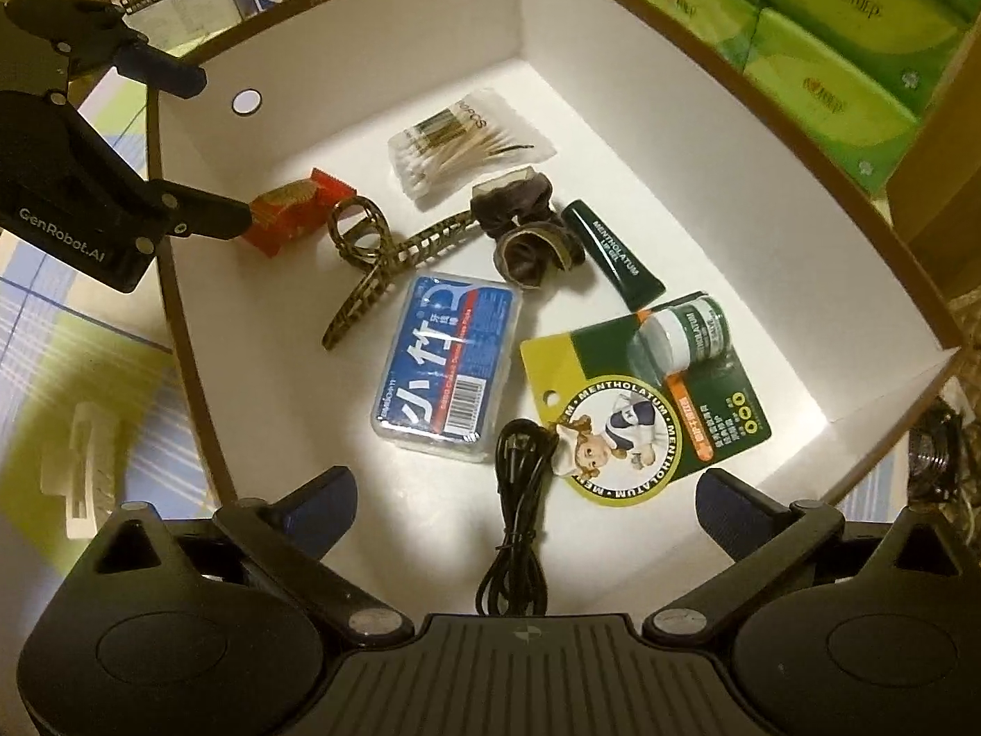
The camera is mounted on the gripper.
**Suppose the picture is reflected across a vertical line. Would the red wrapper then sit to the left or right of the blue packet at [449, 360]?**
Right.

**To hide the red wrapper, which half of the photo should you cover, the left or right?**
Left.

